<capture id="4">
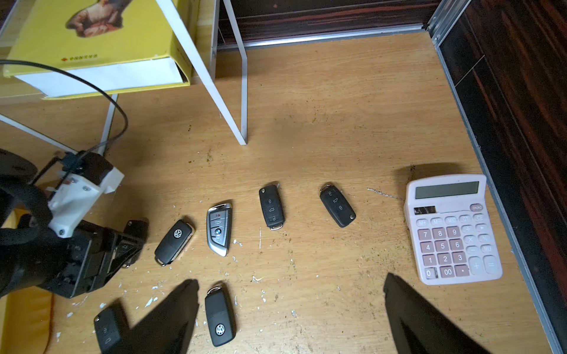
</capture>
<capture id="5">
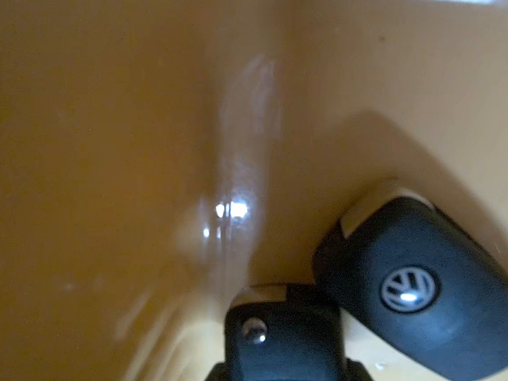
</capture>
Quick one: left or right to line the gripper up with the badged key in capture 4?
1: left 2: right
1

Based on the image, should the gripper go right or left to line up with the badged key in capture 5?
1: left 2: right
2

